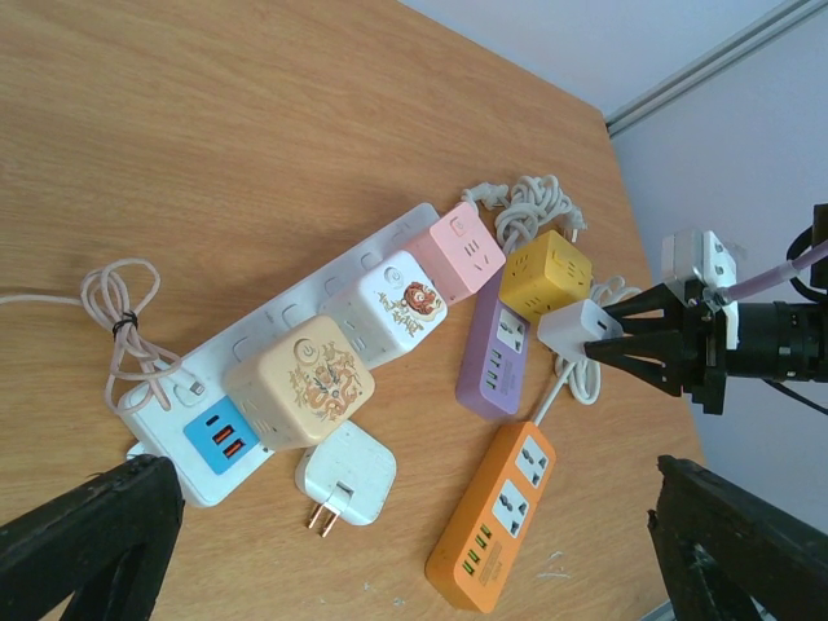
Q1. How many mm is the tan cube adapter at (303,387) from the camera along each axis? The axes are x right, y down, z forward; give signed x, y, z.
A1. (-56, 42, 265)

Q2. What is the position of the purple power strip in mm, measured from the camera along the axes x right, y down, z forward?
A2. (69, 67, 436)

